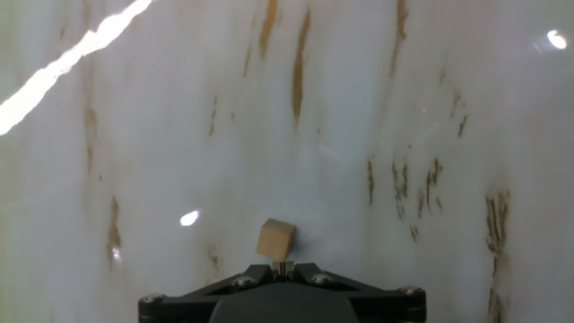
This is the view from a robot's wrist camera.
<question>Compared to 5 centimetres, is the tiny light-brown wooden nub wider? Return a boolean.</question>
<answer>False</answer>
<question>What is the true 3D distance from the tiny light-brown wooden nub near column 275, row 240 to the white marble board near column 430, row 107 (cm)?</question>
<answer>12.7 centimetres.</answer>
